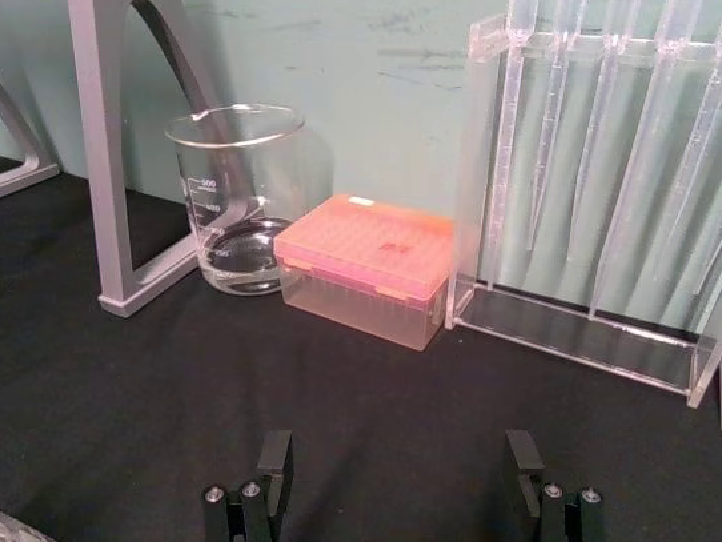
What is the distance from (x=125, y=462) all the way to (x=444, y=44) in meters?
0.304

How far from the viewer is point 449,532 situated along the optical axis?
233 mm

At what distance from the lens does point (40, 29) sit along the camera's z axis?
1.658 ft

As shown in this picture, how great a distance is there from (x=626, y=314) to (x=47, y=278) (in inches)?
17.08

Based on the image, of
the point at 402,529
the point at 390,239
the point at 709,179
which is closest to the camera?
the point at 402,529

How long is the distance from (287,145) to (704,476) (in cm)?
29.8

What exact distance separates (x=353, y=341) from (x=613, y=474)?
0.168m

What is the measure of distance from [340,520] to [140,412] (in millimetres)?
134

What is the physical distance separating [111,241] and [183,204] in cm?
17.6

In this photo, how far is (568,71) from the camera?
0.298 metres

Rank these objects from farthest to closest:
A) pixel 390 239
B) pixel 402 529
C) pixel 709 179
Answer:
pixel 390 239 > pixel 709 179 > pixel 402 529

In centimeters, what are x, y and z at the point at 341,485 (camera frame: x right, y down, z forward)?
(-0.9, 10.5, 25.5)

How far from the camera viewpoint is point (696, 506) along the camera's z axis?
23.9 cm

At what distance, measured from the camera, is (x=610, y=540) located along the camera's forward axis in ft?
0.744

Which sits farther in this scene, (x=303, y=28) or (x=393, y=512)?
(x=303, y=28)

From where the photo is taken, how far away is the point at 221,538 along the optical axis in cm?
12.6

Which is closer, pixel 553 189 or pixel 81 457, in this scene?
pixel 81 457

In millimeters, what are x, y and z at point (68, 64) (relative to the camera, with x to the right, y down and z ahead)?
(-283, -200, 513)

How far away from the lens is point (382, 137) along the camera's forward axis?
385 millimetres

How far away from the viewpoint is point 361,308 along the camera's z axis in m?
0.343

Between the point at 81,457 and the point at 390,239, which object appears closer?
the point at 81,457

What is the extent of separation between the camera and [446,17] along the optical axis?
32.2cm

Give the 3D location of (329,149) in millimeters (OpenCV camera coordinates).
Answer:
(-24, -95, 414)
